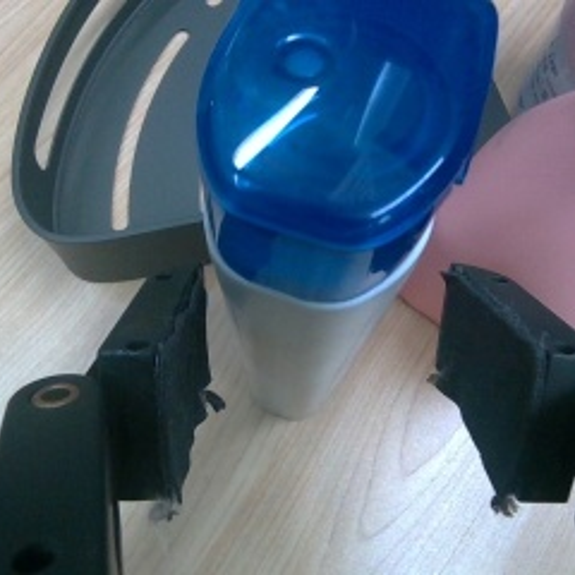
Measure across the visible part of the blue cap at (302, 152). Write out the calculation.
True span ≈ 3.1 cm
Opposite edges: (200, 152), (470, 152)
Span in pixels = 470 − 200 = 270 px
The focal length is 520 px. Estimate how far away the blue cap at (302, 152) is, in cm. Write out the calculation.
Depth = focal length × true span / span in pixels = 520 × 3.1 / 270 = 6.0 cm
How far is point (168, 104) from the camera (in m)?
0.253
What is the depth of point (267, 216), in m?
0.058
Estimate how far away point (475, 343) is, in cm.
9.2
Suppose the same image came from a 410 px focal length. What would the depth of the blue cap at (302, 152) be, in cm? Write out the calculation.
Depth = focal length × true span / span in pixels = 410 × 3.1 / 270 = 4.7 cm
